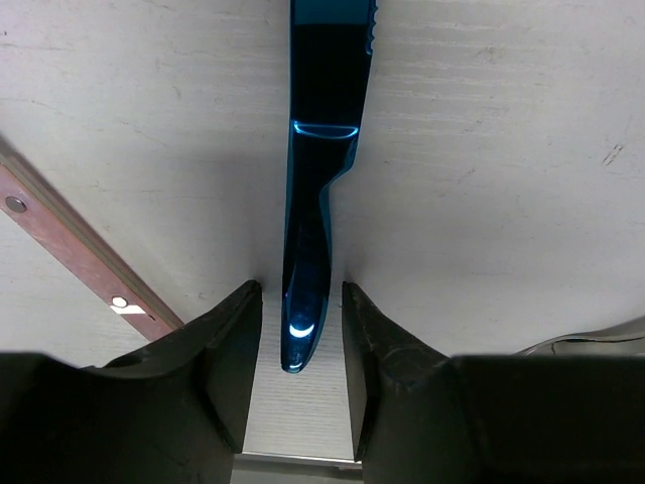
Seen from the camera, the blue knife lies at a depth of 0.09 m.
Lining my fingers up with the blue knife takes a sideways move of 0.01 m to the right.
